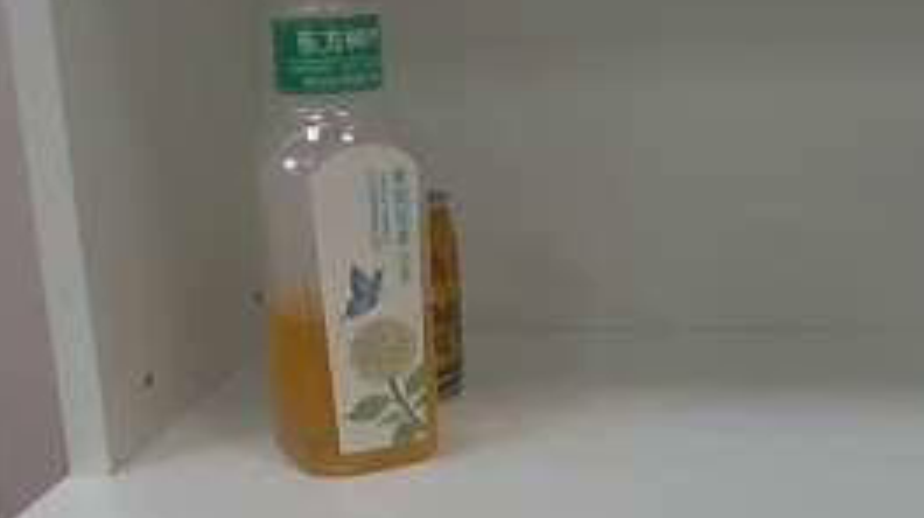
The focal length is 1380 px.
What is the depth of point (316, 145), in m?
0.512
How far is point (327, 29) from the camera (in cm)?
50.3
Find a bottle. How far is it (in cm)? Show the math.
Position in the image: (344, 190)
Edges: (264, 207), (421, 198)
Size in pixels = √((421 - 264)² + (207 - 198)²) = 157 px
Real size ≈ 6.0 cm
Distance from the camera = focal length × real size / size in pixels = 1380 × 6.0 / 157 = 52.7 cm
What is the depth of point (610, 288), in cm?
73.7
